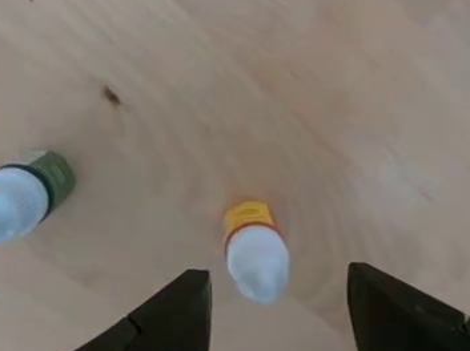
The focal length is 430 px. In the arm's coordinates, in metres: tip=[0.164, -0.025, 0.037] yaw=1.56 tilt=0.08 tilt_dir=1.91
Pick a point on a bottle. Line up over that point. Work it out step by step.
Bottle: pixel (13, 197)
Going straight down, the gripper lands at: (280, 276)
Error right in the image: about -0.066 m
Error up in the image: about 0.020 m
Image right, in the arm's axes = (cos(yaw), sin(yaw)) = (cos(1.56), sin(1.56)) = (0.011, 1.000)
Image up, in the arm's axes = (-sin(yaw), cos(yaw)) = (-1.000, 0.011)
Move = error right * image right + error up * image up = -0.066 * (0.011, 1.000) + 0.020 * (-1.000, 0.011) = (-0.021, -0.066) m
Target = tip + move = (0.164, -0.025) + (-0.021, -0.066) = (0.143, -0.091) m
Length of the move = sqrt((-0.021)^2 + (-0.066)^2) = 0.069 m
Lined up before moving (within 0.02 m)? 0.069 >= 0.02, so no
